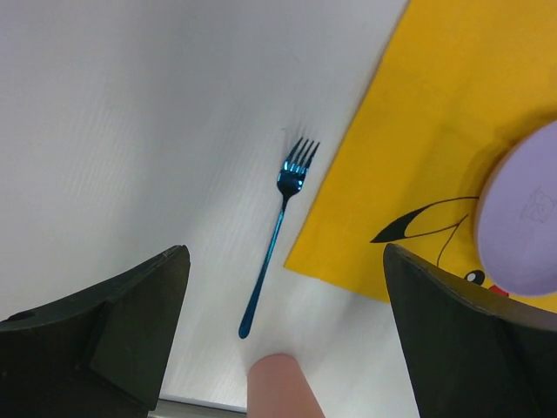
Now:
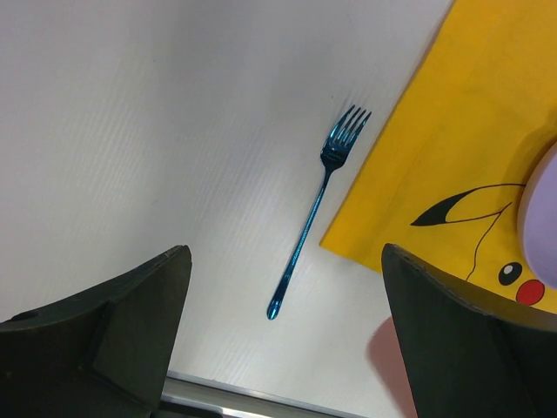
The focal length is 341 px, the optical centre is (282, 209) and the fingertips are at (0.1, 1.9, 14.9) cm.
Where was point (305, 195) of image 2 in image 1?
[266, 220]
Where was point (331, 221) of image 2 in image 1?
[293, 243]
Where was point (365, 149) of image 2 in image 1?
[319, 175]
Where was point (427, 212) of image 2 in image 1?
[386, 229]
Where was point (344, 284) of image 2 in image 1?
[310, 303]
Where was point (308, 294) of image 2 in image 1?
[277, 313]
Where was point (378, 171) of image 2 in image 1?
[333, 195]
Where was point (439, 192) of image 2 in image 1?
[396, 210]
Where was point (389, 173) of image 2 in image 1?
[345, 196]
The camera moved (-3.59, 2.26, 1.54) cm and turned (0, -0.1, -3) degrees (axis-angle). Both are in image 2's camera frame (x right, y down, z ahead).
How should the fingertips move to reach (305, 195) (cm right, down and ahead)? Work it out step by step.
Same point in image 1: (266, 220)
Lens distortion: small
Corrected for the turn = (266, 220) rotated by (0, 0.1, 3) degrees = (266, 219)
Disparity in x = 266 - 305 = -39 px
Pixels from centre = 266 - 282 = -16 px
Depth = (focal length * move right - pixels from centre * move ahead) / disparity = (341 * (-3.59) - (-16) * 1.54) / (-39) = (-1224.19 - (-24.64)) / (-39) = -1199.55 / (-39) = 30.8 cm
Right of the camera = (x - centre x) * depth / focal length = (305 - 282) * 30.8 / 341 = 2.1 cm
Down from the camera = (y - centre y) * depth / focal length = (195 - 209) * 30.8 / 341 = -1.3 cm
From the fingertips = (right, down, depth) - fingertips = (2.1, -1.3, 30.8) - (0.1, 1.9, 14.9) = (2.0, -3.2, 15.9) cm
Between the fingers? no
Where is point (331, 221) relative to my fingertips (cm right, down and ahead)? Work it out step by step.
Same point in image 1: (293, 243)
Lens distortion: small
Corrected for the turn = (293, 243) rotated by (0, 0.1, 3) degrees = (292, 244)
Disparity in x = 292 - 331 = -39 px
Pixels from centre = 292 - 282 = 10 px
Depth = (focal length * move right - pixels from centre * move ahead) / disparity = (341 * (-3.59) - 10 * 1.54) / (-39) = (-1224.19 - 15.4) / (-39) = -1239.59 / (-39) = 31.8 cm
Right of the camera = (x - centre x) * depth / focal length = (331 - 282) * 31.8 / 341 = 4.6 cm
Down from the camera = (y - centre y) * depth / focal length = (221 - 209) * 31.8 / 341 = 1.1 cm
From the fingertips = (right, down, depth) - fingertips = (4.6, 1.1, 31.8) - (0.1, 1.9, 14.9) = (4.5, -0.8, 16.9) cm
Between the fingers? no
